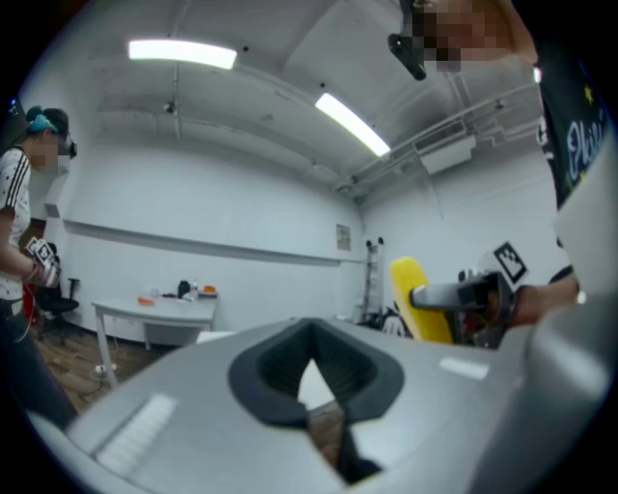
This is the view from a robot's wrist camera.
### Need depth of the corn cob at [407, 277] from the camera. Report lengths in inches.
Roughly 6 inches.

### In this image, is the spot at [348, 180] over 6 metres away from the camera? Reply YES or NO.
NO.

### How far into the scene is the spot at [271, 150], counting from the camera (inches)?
Roughly 84 inches.

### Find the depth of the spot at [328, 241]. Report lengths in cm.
Roughly 281 centimetres.

